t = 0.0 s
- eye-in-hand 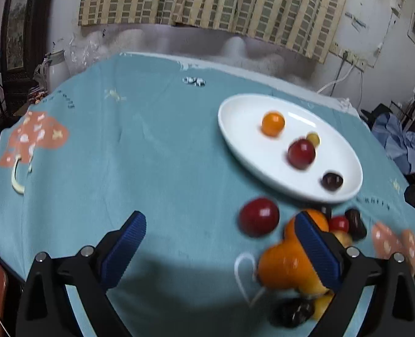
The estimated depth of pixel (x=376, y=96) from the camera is 0.898 metres.
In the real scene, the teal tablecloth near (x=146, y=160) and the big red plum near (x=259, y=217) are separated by 0.139 metres, point to point.
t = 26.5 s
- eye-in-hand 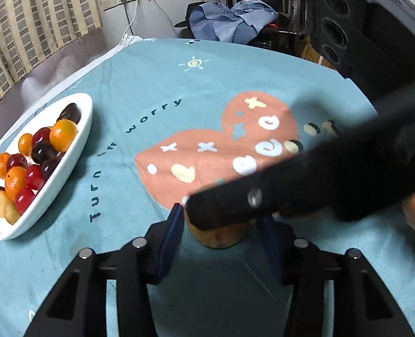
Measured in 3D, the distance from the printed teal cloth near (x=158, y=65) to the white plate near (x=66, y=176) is 0.232 metres.
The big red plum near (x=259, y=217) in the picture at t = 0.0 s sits 0.158 metres from the camera.
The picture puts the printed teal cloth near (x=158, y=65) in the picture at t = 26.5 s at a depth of 0.280 metres.
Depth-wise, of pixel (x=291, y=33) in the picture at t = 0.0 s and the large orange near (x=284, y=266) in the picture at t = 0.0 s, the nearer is the large orange near (x=284, y=266) in the picture at t = 0.0 s.
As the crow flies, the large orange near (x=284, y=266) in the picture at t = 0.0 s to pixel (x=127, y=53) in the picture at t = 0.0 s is 0.667 metres.
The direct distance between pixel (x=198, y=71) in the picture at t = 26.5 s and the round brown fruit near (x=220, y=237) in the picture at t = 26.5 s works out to 0.222 metres.
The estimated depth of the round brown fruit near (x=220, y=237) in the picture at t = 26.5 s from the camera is 0.105 metres.
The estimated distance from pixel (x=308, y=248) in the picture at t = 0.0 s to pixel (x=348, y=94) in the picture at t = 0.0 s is 1.367 metres.
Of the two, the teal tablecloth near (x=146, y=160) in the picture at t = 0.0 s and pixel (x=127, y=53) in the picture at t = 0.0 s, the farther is pixel (x=127, y=53) in the picture at t = 0.0 s.
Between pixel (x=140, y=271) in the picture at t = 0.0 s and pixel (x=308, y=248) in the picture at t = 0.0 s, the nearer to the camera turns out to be pixel (x=308, y=248) in the picture at t = 0.0 s.
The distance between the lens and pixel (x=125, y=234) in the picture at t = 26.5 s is 0.124 metres.
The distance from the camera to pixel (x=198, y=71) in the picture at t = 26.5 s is 0.239 metres.
